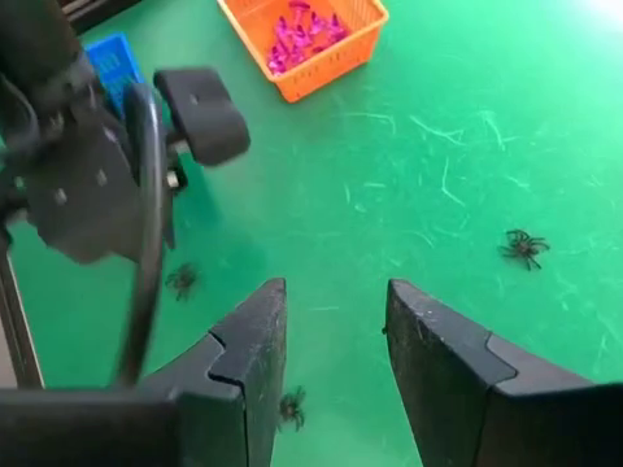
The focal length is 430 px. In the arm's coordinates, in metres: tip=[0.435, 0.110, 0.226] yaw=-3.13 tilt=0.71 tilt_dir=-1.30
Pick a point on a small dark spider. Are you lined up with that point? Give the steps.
Small dark spider: at (525, 247)
Spot straight below the gripper: (384, 351)
Gap right in the picture: about 0.111 m
Gap up in the picture: about 0.077 m
Picture right, in the arm's axes = (cos(yaw), sin(yaw)) = (cos(-3.13), sin(-3.13)) = (-1.000, -0.012)
Picture up, in the arm's axes = (-sin(yaw), cos(yaw)) = (0.012, -1.000)
Move = gap right * picture right + gap up * picture up = 0.111 * (-1.000, -0.012) + 0.077 * (0.012, -1.000) = (-0.110, -0.078) m
New position = tip + move = (0.435, 0.110) + (-0.110, -0.078) = (0.325, 0.032) m
Length of the move = sqrt((-0.110)^2 + (-0.078)^2) = 0.135 m
Lined up (within 0.02 m)? 0.135 >= 0.02, so no
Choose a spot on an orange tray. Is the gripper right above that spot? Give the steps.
Orange tray: at (323, 70)
Spot straight below the gripper: (384, 351)
Gap right in the picture: about -0.038 m
Gap up in the picture: about 0.235 m
Picture right, in the arm's axes = (cos(yaw), sin(yaw)) = (cos(-3.13), sin(-3.13)) = (-1.000, -0.012)
Picture up, in the arm's axes = (-sin(yaw), cos(yaw)) = (0.012, -1.000)
Move = gap right * picture right + gap up * picture up = -0.038 * (-1.000, -0.012) + 0.235 * (0.012, -1.000) = (0.041, -0.235) m
New position = tip + move = (0.435, 0.110) + (0.041, -0.235) = (0.476, -0.125) m
Length of the move = sqrt(0.041^2 + (-0.235)^2) = 0.239 m
Lined up (within 0.02 m)? 0.239 >= 0.02, so no
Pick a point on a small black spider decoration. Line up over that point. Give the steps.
Small black spider decoration: at (182, 279)
Spot straight below the gripper: (384, 351)
Gap right in the picture: about -0.167 m
Gap up in the picture: about 0.060 m
Picture right, in the arm's axes = (cos(yaw), sin(yaw)) = (cos(-3.13), sin(-3.13)) = (-1.000, -0.012)
Picture up, in the arm's axes = (-sin(yaw), cos(yaw)) = (0.012, -1.000)
Move = gap right * picture right + gap up * picture up = -0.167 * (-1.000, -0.012) + 0.060 * (0.012, -1.000) = (0.168, -0.058) m
New position = tip + move = (0.435, 0.110) + (0.168, -0.058) = (0.603, 0.052) m
Length of the move = sqrt(0.168^2 + (-0.058)^2) = 0.178 m
Lined up before moving (within 0.02 m)? 0.178 >= 0.02, so no
